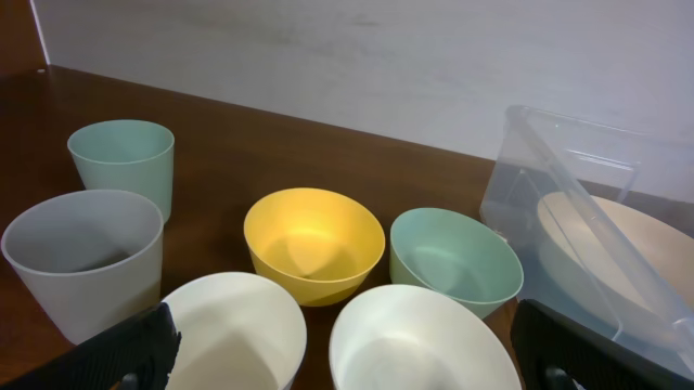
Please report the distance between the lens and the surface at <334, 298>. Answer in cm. Roughly 28.2 cm.
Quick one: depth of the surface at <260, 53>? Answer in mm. The surface at <260, 53> sits about 557 mm away.
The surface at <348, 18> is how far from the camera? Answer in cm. The camera is 52.0 cm from the surface at <348, 18>.
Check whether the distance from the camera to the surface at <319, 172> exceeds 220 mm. yes
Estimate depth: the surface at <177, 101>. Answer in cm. The surface at <177, 101> sits about 57.1 cm away.
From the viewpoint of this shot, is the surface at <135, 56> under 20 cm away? no
